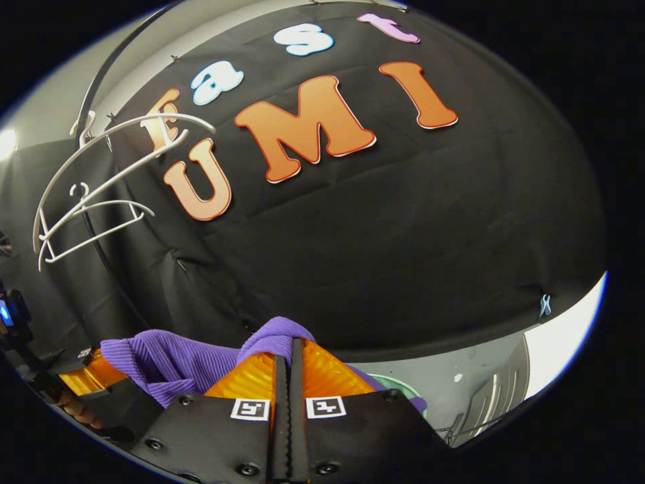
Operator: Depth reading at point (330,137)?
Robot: About 22.6in
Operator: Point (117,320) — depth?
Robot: About 24.3in
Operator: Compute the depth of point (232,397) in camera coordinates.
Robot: About 2.6in
